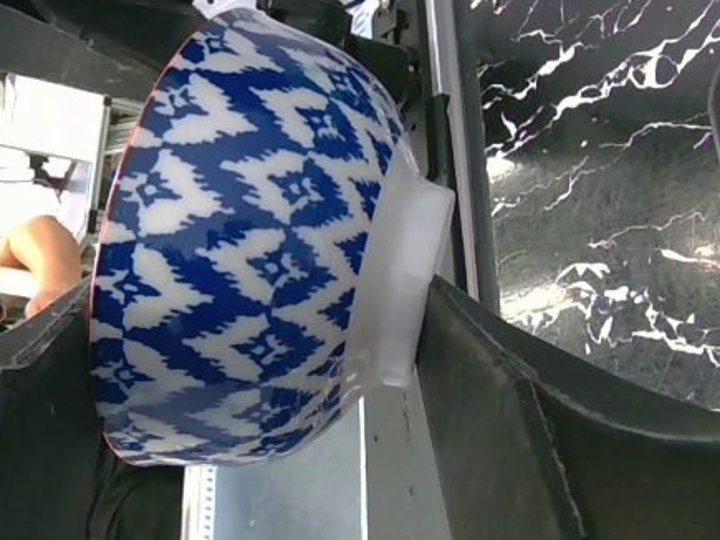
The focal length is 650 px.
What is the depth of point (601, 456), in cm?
6.0
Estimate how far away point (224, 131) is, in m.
0.120
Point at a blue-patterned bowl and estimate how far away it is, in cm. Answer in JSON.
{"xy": [229, 348], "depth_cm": 11.8}
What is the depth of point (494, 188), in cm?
45.5
